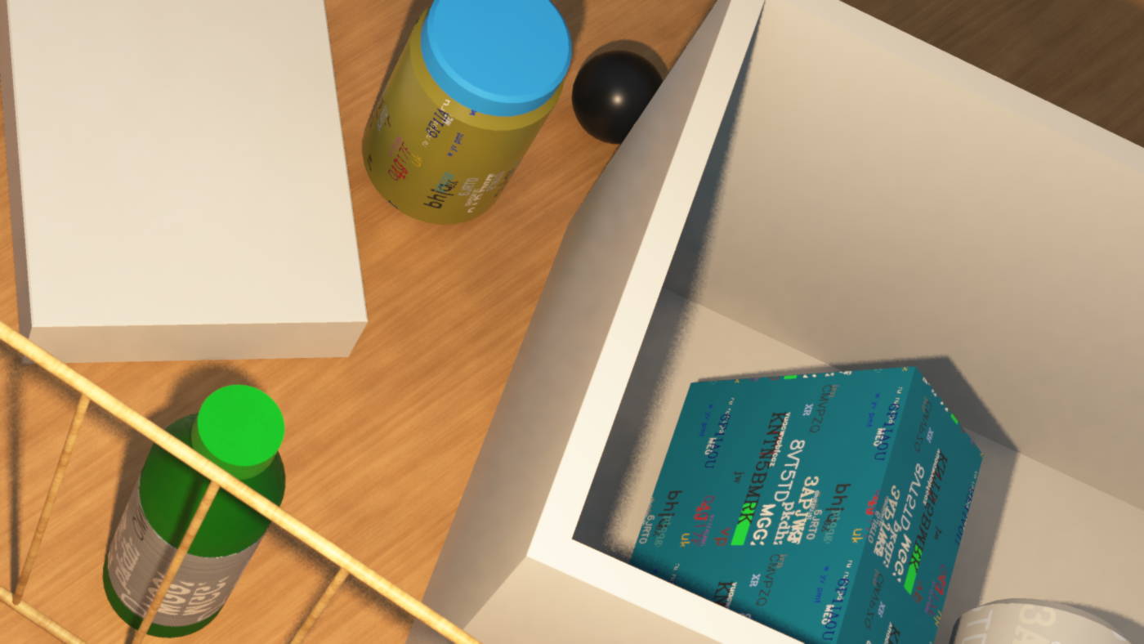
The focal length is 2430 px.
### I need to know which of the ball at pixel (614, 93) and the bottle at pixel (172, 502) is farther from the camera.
the ball

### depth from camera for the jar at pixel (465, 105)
about 98.3 cm

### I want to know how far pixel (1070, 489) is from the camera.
about 111.1 cm

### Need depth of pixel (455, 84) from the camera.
about 97.5 cm

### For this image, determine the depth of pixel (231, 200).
about 100.2 cm

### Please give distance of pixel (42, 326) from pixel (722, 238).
about 28.9 cm

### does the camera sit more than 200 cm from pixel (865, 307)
no

